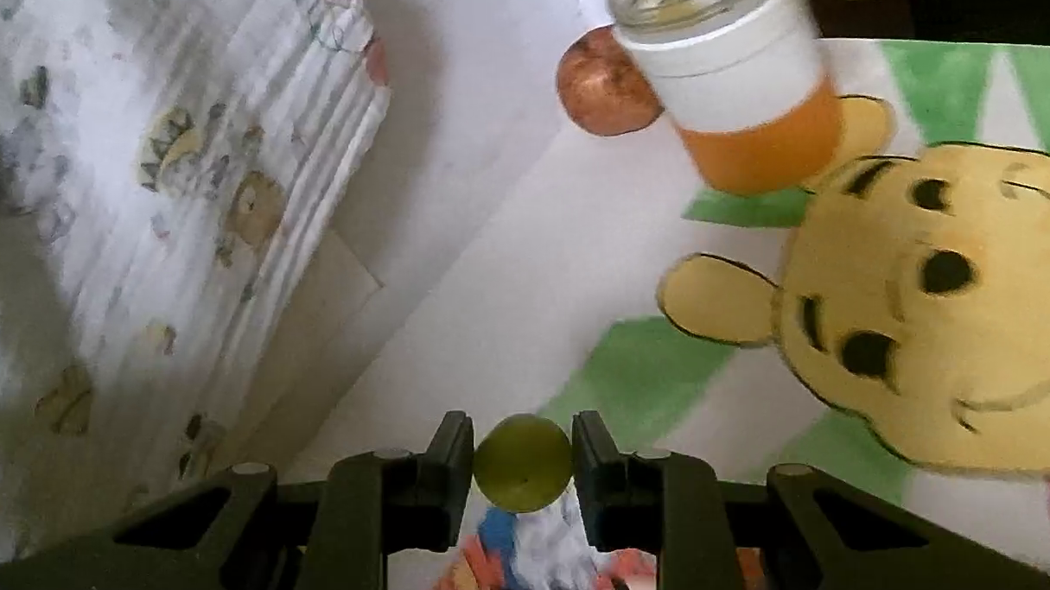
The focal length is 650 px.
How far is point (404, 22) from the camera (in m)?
0.334
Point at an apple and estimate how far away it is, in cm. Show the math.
Position in the image: (601, 93)
Edges: (572, 45), (630, 132)
Span in pixels = sqrt((630 - 572)^2 + (132 - 45)^2) = 105 px
Real span: about 6.1 cm
Distance = focal length * real span / span in pixels = 650 * 6.1 / 105 = 37.8 cm
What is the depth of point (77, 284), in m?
0.237
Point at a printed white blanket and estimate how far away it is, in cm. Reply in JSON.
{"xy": [83, 162], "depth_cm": 22.6}
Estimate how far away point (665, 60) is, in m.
0.243
